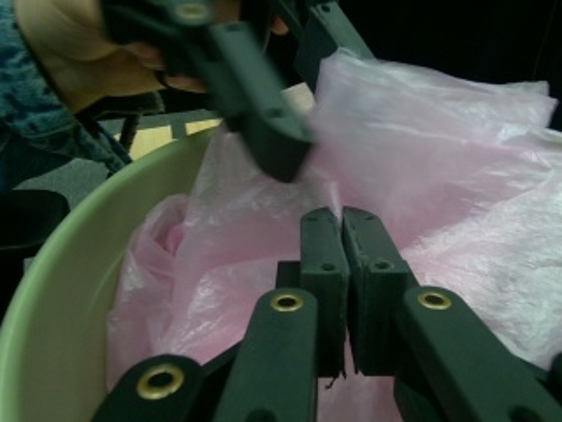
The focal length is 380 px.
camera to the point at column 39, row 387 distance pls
Looks like 12.1 cm.

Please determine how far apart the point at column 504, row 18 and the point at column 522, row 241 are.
It comes to 166.1 cm.

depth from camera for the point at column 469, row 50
I'd say 153.3 cm.

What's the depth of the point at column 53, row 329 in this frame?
Its depth is about 13.5 cm.

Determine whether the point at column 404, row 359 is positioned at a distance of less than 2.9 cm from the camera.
No

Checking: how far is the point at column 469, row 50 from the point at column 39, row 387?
roughly 180.5 cm

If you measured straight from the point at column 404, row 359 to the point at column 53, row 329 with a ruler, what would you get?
It's about 12.0 cm.

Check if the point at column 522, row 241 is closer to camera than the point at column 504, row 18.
Yes

